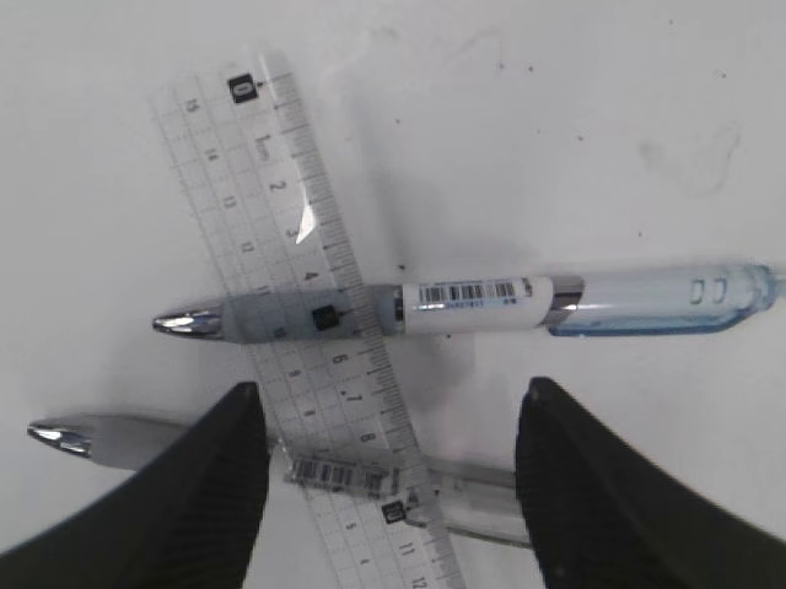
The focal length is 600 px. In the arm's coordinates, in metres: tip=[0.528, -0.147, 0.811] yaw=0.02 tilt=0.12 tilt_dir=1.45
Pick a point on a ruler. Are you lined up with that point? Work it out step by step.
Ruler: at (296, 282)
Where the gripper would land: (387, 361)
Error right in the image ≈ -0.020 m
Error up in the image ≈ 0.018 m
Image right, in the arm's axes = (cos(yaw), sin(yaw)) = (cos(0.02), sin(0.02)) = (1.000, 0.020)
Image up, in the arm's axes = (-sin(yaw), cos(yaw)) = (-0.020, 1.000)
Move = error right × image right + error up × image up = -0.020 × (1.000, 0.020) + 0.018 × (-0.020, 1.000) = (-0.020, 0.018) m
Target = tip + move = (0.528, -0.147) + (-0.020, 0.018) = (0.508, -0.129) m
Distance to move = √((-0.020)² + 0.018²) = 0.027 m
Lined up (within 0.02 m)? 0.027 ≥ 0.02, so no
